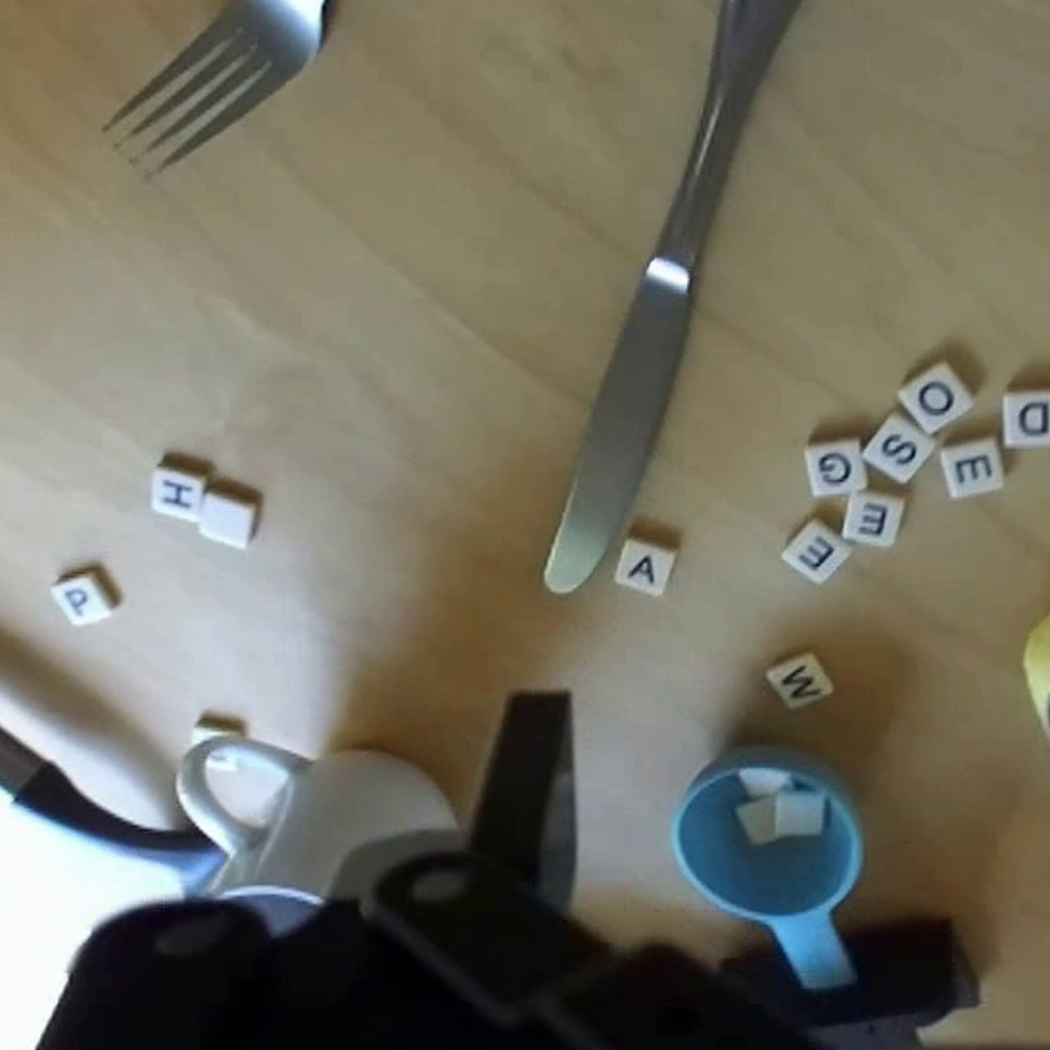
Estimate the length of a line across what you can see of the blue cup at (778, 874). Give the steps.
True size: about 5.9 cm
Edges: (741, 916), (846, 801)
Size in pixels = sqrt((846 - 741)^2 + (916 - 801)^2) = 156 px
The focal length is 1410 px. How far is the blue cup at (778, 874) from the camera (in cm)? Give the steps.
Depth = focal length * true size / size in pixels = 1410 * 5.9 / 156 = 53.3 cm
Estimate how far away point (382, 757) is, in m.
0.565
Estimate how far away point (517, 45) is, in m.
0.433
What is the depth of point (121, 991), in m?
0.100
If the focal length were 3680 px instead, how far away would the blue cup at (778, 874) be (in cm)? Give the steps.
Depth = focal length * true size / size in pixels = 3680 * 5.9 / 156 = 139.2 cm
